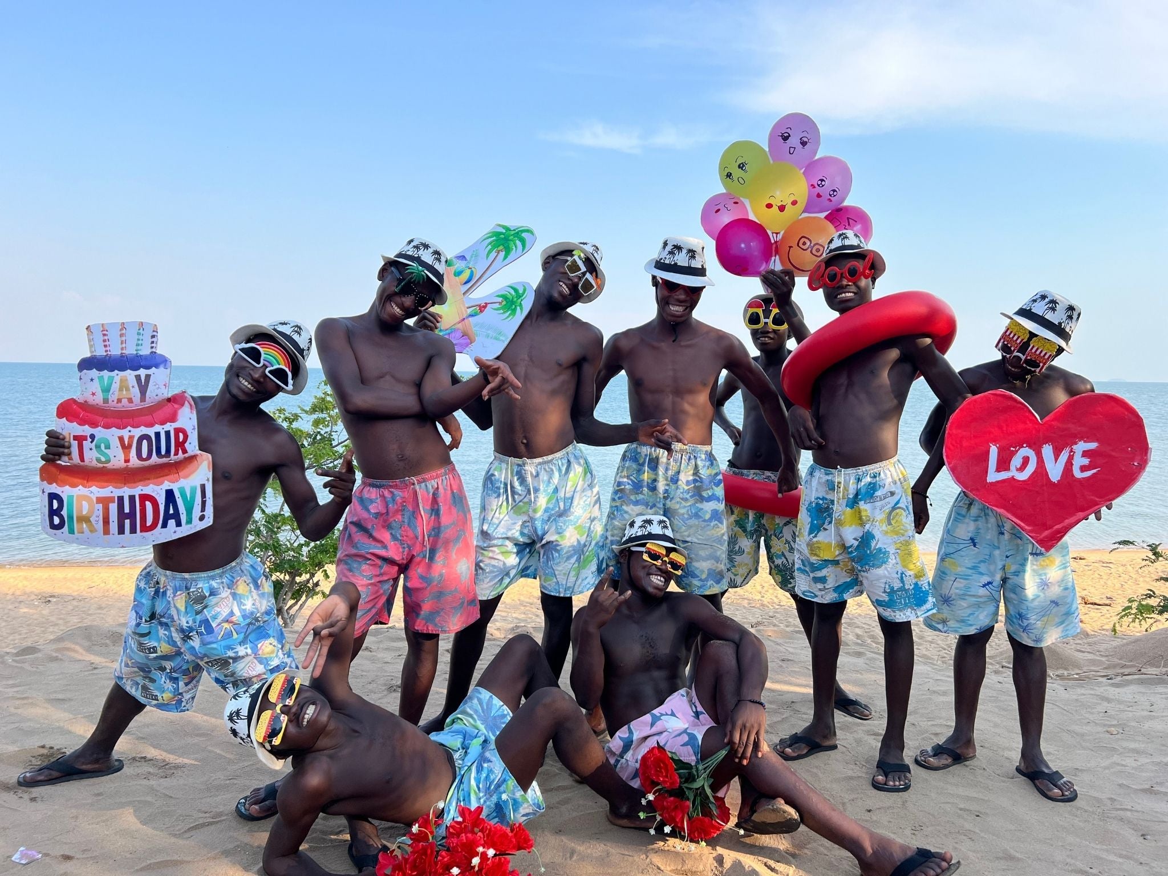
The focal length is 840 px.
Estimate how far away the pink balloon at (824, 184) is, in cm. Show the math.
Edge pixels: (827, 155), (827, 212)
Actual size ≈ 35.0 cm
Size in the image = 212 − 155 = 57 px
Depth = focal length × actual size ÷ size in the image = 840 × 35.0 ÷ 57 = 515.8 cm
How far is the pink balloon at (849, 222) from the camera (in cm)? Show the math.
Edge pixels: (824, 217), (872, 234)
Actual size ≈ 32.5 cm
Size in the image = √((872 − 824)² + (234 − 217)²) = 51 px
Depth = focal length × actual size ÷ size in the image = 840 × 32.5 ÷ 51 = 535.3 cm
